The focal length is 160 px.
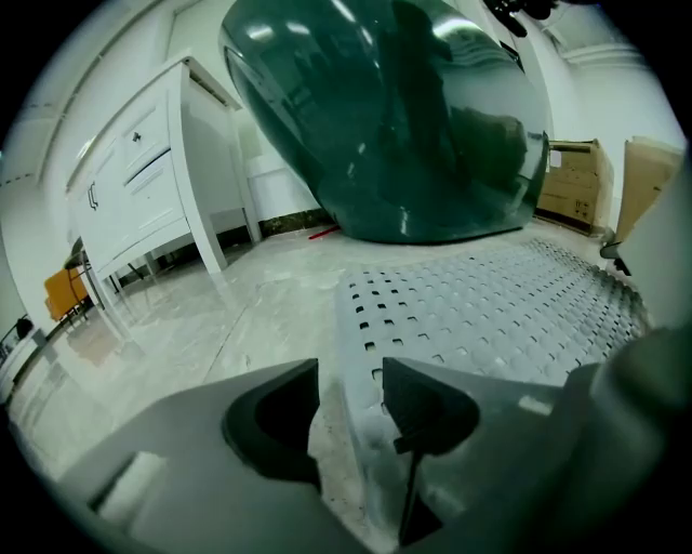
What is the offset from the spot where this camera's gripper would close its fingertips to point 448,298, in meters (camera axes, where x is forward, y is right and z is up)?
(0.072, 0.115, 0.028)

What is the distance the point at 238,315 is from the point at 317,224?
627 millimetres

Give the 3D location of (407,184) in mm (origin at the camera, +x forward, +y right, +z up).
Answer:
(306, 124, 196)

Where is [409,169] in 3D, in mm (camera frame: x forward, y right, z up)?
(286, 125, 220)

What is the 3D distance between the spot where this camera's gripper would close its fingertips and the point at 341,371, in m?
0.037

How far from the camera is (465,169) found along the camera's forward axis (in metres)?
0.273

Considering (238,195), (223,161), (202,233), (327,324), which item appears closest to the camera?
(327,324)

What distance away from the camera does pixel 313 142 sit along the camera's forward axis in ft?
0.947

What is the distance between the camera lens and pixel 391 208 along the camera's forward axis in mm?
347

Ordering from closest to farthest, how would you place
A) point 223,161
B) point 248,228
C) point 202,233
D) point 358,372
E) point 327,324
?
point 358,372, point 327,324, point 202,233, point 223,161, point 248,228

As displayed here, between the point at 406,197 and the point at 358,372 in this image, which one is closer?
the point at 358,372

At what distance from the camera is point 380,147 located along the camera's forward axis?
0.268 metres

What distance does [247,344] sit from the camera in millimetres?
165

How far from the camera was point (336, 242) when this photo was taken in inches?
18.66

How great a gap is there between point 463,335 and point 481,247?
327mm

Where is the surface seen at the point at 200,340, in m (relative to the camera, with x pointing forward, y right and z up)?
(0.172, -0.205, -0.088)

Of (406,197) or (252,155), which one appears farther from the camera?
(252,155)

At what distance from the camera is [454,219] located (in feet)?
1.117

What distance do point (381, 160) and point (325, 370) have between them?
0.363m

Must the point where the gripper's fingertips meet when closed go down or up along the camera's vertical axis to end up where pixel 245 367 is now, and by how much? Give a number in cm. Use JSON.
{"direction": "down", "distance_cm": 3.8}

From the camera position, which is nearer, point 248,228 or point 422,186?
point 422,186

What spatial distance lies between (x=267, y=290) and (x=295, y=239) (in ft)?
1.202

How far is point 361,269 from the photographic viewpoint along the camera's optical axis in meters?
0.286

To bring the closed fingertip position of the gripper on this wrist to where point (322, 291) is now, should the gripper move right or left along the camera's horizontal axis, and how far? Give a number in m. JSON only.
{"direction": "left", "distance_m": 0.047}

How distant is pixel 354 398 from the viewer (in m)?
0.113

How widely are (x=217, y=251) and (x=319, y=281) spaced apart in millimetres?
382

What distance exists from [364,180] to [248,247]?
1.852 feet
